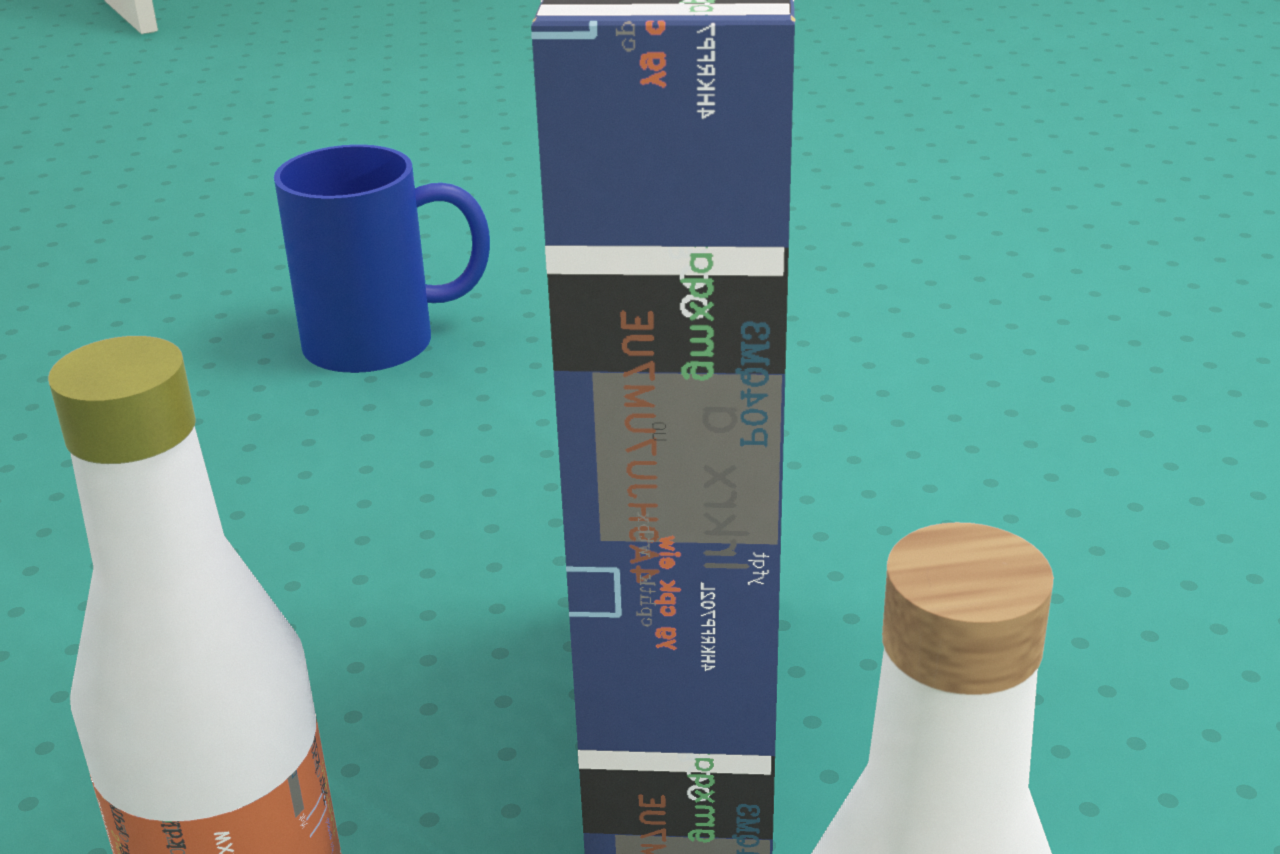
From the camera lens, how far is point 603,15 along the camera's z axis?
0.342 m

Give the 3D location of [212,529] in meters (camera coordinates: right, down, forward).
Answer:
(-0.105, 0.025, 0.380)

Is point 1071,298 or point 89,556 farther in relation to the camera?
point 1071,298

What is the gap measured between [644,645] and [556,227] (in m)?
0.128

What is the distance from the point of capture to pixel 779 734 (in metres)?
0.580

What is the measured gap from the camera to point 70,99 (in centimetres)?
118.6

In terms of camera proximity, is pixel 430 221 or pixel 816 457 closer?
pixel 816 457

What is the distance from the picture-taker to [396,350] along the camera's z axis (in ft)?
2.689

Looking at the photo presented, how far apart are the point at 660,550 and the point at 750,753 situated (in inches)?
3.01

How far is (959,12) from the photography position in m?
1.309

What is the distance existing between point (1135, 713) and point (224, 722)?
0.353 meters

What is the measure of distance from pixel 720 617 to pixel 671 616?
13 millimetres

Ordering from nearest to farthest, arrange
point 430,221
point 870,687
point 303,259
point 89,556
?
point 870,687 < point 89,556 < point 303,259 < point 430,221

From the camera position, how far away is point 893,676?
29.3 cm

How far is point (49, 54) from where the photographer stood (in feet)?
4.194

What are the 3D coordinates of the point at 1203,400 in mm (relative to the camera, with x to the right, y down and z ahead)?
(280, -13, 773)

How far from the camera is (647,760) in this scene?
0.455 meters
